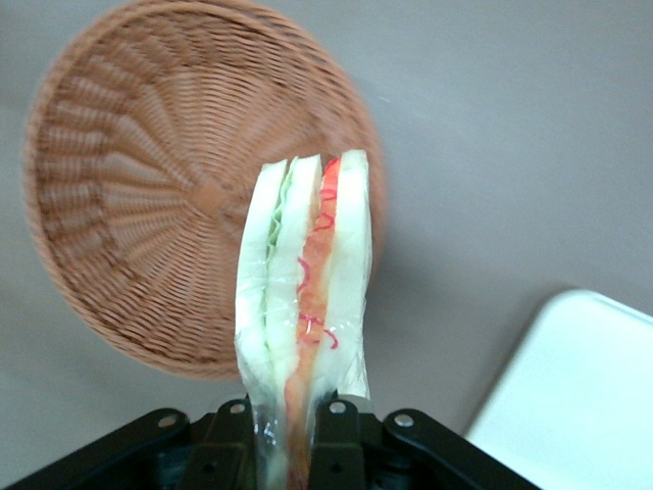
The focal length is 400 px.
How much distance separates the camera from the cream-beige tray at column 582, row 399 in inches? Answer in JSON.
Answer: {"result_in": 13.4}
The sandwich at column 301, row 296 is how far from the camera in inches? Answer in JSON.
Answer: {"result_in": 5.4}
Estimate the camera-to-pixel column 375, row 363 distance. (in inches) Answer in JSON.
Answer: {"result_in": 14.3}
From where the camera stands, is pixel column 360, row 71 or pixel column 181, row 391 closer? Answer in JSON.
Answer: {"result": "pixel column 360, row 71"}
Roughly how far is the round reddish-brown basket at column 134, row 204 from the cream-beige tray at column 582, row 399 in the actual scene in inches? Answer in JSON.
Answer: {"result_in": 16.9}
